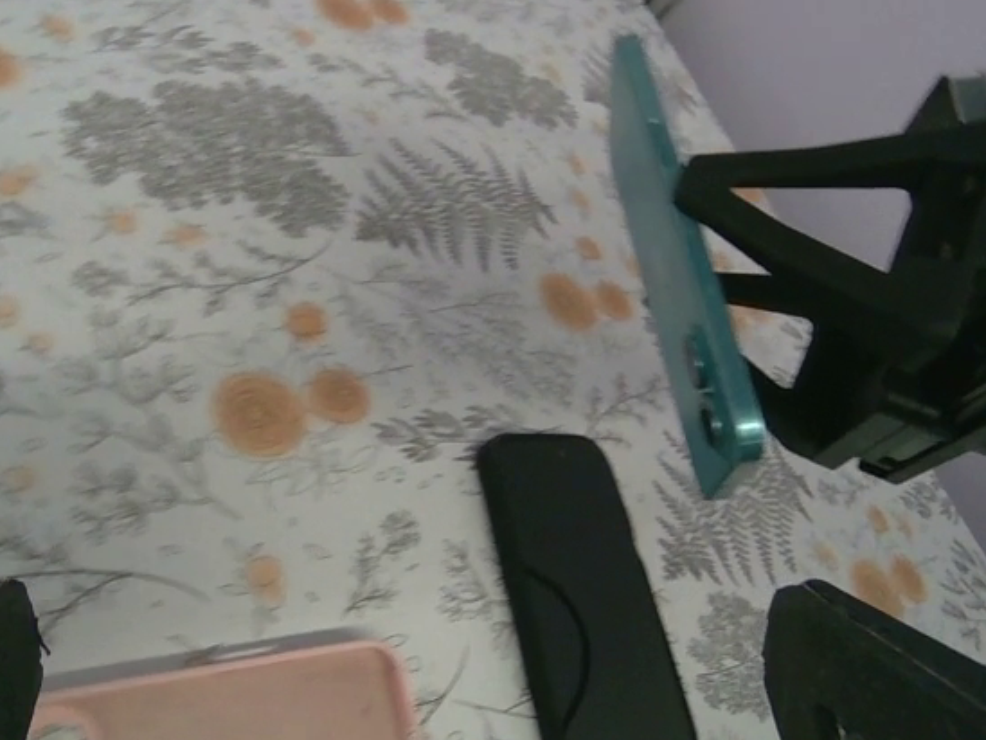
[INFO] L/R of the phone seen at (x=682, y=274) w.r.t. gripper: Right
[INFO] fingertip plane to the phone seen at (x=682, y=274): 143 mm
